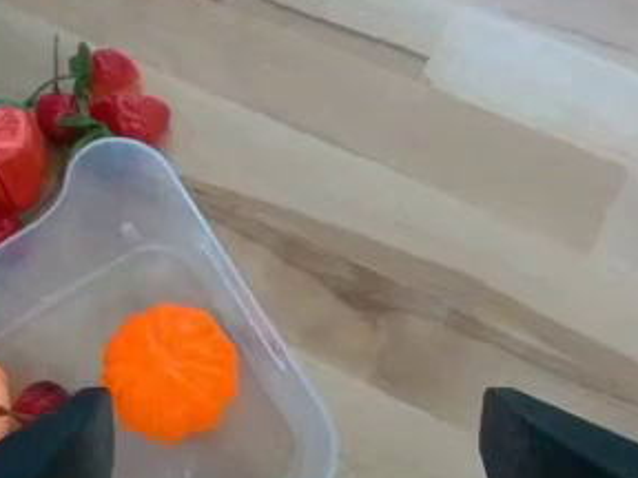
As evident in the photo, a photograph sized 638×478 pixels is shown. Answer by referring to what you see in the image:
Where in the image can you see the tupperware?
[21, 421]

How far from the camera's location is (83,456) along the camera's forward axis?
0.083 m

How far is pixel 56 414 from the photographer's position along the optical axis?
89mm

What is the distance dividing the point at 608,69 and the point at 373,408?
0.182m

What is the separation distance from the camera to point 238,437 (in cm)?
28.5

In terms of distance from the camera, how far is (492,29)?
1.124 ft

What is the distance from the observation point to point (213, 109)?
0.331 meters

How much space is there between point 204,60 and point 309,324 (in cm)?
13.4

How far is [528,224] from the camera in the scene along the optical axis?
1.030ft

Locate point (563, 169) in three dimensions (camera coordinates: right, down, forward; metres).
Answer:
(0.103, -0.029, 0.321)

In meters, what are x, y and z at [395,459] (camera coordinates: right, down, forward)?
(0.030, 0.087, 0.283)

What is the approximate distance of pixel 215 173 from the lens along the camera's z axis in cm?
32.1

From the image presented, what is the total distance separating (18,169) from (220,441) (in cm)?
14.1

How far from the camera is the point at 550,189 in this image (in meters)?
0.319

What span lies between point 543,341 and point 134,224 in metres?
0.179
